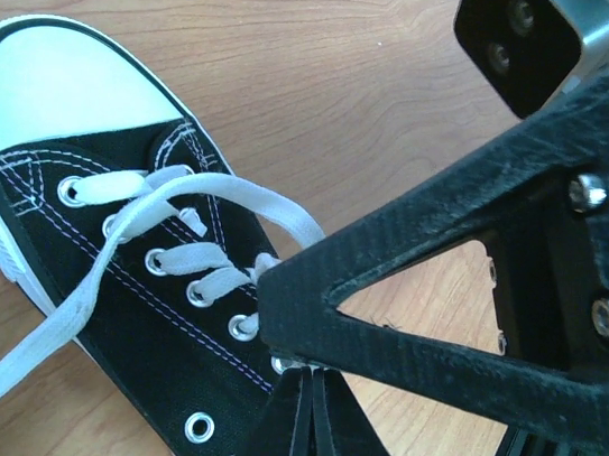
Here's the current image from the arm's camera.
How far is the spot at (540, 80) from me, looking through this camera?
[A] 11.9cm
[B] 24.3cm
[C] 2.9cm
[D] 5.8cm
[A]
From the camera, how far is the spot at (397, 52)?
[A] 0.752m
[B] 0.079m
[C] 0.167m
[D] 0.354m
[D]
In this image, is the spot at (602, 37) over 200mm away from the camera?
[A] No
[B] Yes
[A]
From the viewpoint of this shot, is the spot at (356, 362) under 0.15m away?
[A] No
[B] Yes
[B]
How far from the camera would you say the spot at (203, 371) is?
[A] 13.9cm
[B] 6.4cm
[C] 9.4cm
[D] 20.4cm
[A]
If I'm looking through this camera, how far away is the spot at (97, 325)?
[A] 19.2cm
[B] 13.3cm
[B]
